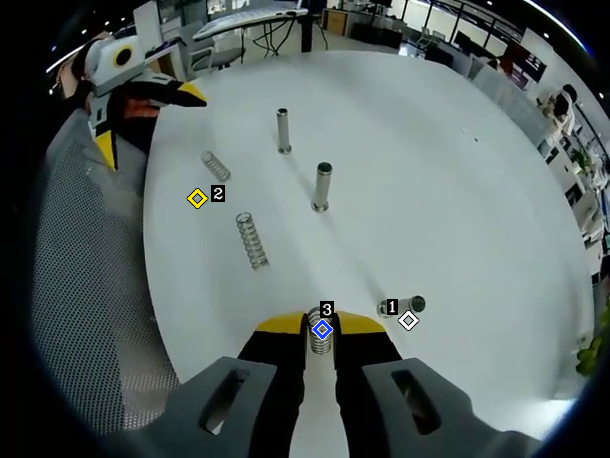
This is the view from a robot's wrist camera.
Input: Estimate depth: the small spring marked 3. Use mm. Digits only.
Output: 111
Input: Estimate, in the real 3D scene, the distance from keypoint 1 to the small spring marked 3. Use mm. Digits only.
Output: 94
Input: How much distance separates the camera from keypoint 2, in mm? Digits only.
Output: 199
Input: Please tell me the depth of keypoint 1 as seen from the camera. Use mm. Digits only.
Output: 153
